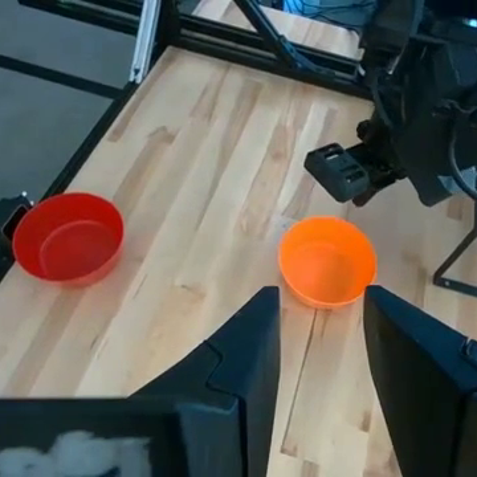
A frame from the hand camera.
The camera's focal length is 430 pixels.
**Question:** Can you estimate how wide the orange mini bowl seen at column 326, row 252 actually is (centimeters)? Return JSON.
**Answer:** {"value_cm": 11.4}

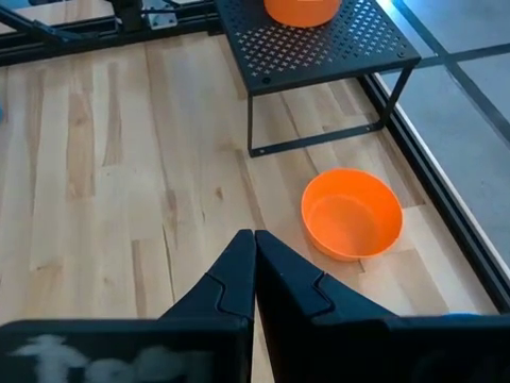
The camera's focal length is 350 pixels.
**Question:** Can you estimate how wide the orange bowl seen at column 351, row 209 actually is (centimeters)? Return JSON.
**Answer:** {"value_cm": 11.4}

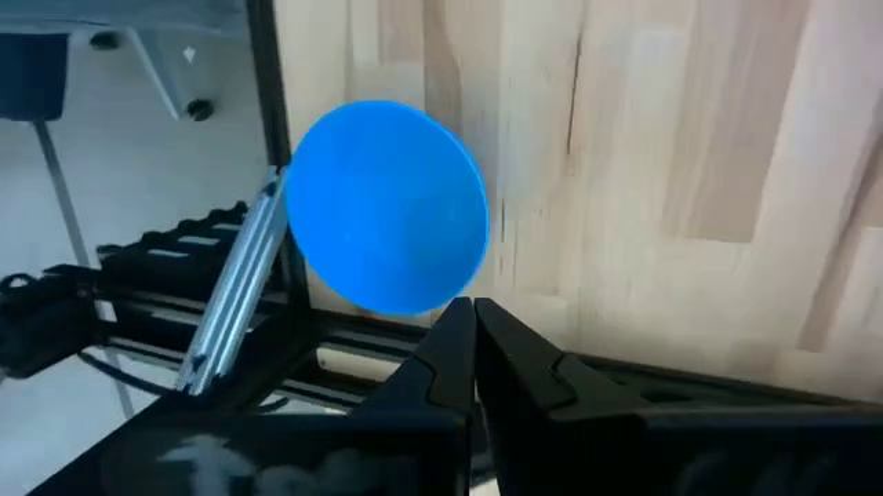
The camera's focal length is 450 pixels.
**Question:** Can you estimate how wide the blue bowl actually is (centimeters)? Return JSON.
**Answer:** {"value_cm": 12.1}

